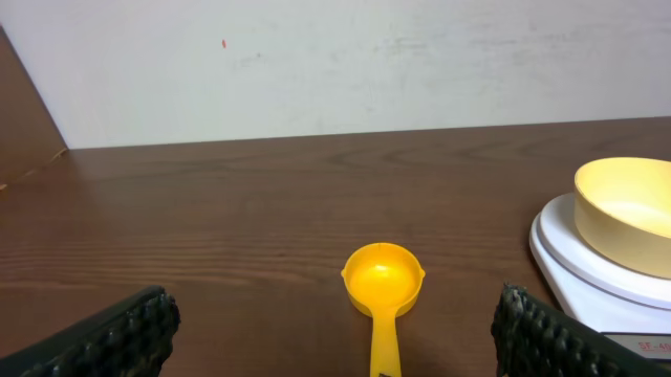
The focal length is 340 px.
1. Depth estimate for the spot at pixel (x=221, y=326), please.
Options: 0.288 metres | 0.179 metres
0.288 metres
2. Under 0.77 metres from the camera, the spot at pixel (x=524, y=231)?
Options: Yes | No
Yes
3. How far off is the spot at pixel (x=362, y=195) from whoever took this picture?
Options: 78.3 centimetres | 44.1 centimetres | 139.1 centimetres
44.1 centimetres
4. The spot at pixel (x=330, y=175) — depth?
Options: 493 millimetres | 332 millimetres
493 millimetres
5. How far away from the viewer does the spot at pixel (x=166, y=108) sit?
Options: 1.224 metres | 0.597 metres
0.597 metres
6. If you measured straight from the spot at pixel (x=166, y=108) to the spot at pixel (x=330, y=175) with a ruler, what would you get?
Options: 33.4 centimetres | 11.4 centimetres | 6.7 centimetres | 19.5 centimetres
33.4 centimetres
